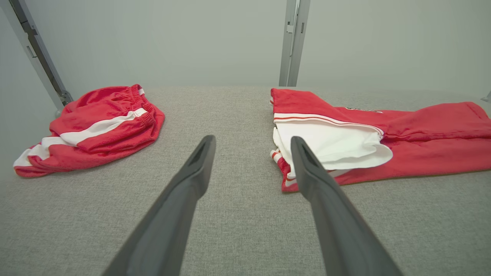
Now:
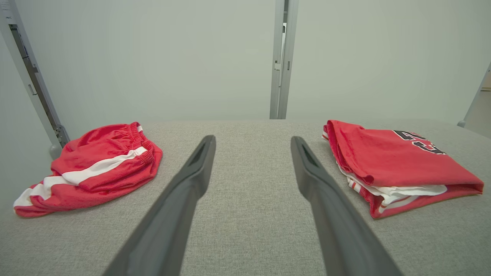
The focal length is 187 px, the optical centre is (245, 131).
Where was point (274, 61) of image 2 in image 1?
[287, 22]
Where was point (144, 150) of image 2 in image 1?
[144, 111]
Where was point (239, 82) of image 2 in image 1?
[248, 46]
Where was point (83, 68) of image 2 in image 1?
[82, 29]
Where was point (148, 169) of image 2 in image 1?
[149, 132]
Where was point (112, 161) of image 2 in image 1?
[111, 122]
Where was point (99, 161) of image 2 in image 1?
[98, 122]
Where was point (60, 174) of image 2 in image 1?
[59, 135]
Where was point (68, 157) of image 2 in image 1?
[66, 118]
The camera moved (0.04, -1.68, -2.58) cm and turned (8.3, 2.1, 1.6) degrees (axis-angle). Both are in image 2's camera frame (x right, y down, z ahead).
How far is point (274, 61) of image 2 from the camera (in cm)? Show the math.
In image 1: (287, 22)
Lens distortion: small
Without the rotation = (287, 22) rotated by (-8.3, -2.1, -1.6) degrees = (275, 55)
Disparity in y = 55 - 61 = -6 px, too small to triangulate
Depth by eye: about 77.0 cm
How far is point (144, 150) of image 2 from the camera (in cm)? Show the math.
In image 1: (144, 111)
Lens distortion: small
Without the rotation = (144, 111) rotated by (-8.3, -2.1, -1.6) degrees = (135, 141)
Disparity in x = 135 - 144 = -9 px, too small to triangulate
Depth by eye: about 31.5 cm
